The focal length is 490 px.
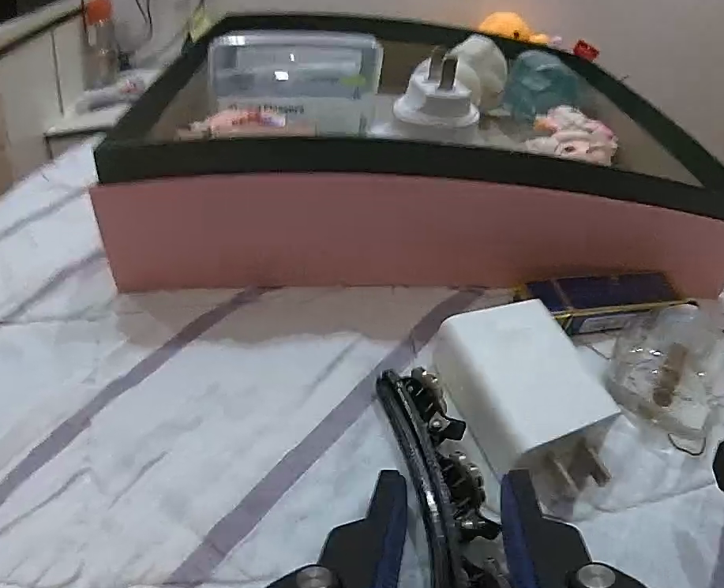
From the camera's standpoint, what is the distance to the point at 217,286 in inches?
6.97

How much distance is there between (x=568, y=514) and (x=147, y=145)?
0.555 feet

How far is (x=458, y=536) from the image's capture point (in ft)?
0.34

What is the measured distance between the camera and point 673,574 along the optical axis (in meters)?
0.10

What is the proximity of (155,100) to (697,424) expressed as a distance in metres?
0.26

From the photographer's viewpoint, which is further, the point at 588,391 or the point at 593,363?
the point at 593,363

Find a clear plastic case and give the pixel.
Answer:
[294,78]

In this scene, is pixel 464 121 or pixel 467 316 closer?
pixel 467 316

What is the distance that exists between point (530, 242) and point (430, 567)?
0.12 m

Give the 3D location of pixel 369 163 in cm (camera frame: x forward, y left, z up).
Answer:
(15.3, -0.1, 4.2)

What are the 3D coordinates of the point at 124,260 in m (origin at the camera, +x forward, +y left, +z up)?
(0.164, 0.088, 0.014)

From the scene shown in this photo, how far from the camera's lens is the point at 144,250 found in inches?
6.42

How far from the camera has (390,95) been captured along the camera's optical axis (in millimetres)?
332

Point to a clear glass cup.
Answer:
[665, 378]

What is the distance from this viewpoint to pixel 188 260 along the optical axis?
0.17 metres

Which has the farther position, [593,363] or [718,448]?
[593,363]

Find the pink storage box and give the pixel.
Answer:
(421, 236)

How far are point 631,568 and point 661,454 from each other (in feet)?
0.15

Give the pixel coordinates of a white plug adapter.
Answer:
(440,106)

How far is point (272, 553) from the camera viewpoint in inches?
4.16

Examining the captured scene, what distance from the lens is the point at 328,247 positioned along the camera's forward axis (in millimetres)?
171

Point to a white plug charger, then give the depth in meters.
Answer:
[523,386], 0.129 meters

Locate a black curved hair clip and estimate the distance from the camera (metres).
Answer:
(437,465), 0.119 metres
